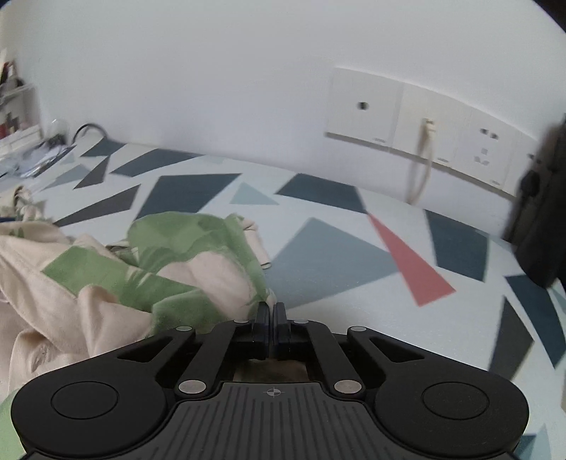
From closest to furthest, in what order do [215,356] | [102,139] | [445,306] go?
[215,356] → [445,306] → [102,139]

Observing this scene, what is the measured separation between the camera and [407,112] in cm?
26.9

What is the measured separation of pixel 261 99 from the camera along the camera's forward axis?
1.082 feet

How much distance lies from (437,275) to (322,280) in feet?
0.39

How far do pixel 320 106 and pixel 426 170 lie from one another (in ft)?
0.54

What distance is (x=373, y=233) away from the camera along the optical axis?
0.27 meters

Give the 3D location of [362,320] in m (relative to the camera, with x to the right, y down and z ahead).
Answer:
(0.068, 0.054, 0.181)

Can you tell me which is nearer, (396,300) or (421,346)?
(421,346)

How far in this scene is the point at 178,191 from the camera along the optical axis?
1.030 ft

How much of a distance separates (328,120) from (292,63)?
93 millimetres

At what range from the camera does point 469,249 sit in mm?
253

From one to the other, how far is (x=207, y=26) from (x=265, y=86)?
0.456 feet

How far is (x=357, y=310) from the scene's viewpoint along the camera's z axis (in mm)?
188

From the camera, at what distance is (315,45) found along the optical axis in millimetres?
263

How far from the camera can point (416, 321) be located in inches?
7.05

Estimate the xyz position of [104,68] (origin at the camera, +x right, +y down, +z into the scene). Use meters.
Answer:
(-0.328, -0.353, 0.355)

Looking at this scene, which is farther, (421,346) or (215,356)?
(421,346)

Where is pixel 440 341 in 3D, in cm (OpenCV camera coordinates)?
(13.1, 7.3, 16.3)

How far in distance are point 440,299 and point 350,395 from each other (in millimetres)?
193

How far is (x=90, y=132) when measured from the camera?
494 millimetres

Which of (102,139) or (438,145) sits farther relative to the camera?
(102,139)

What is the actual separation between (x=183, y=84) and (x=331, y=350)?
425 millimetres

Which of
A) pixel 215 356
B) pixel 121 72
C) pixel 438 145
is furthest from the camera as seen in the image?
pixel 121 72
